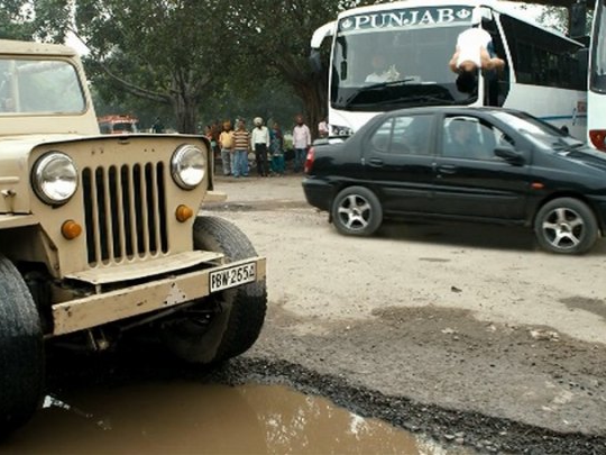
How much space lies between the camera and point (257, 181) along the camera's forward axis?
64.6ft

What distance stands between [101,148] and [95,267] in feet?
1.84

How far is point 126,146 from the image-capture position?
377cm

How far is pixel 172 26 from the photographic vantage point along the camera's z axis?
20827 mm

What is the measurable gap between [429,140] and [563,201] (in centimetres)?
155

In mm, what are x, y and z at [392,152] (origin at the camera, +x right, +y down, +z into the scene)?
(1002, -849, 9107)

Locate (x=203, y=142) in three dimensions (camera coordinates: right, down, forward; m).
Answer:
(-0.52, -0.45, 4.14)

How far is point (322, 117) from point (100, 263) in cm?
1926

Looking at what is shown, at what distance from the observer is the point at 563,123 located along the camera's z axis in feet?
51.4

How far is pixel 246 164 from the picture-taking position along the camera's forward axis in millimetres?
21258

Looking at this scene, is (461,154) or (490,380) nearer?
(490,380)

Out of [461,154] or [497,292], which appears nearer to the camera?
[497,292]

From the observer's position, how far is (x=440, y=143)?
8788mm

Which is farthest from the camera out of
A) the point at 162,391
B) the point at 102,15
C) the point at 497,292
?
the point at 102,15

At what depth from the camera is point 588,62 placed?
408 inches

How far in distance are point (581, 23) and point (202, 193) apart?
8.10 meters

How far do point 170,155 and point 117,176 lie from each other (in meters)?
0.35

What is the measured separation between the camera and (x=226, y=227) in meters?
4.34

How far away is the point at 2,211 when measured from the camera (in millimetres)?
3526

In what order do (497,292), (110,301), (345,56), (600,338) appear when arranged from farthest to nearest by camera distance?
(345,56), (497,292), (600,338), (110,301)

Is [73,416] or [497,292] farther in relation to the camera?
[497,292]

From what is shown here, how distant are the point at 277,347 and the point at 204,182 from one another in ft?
4.38

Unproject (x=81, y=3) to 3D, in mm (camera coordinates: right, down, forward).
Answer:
(-7669, -7735, 27176)
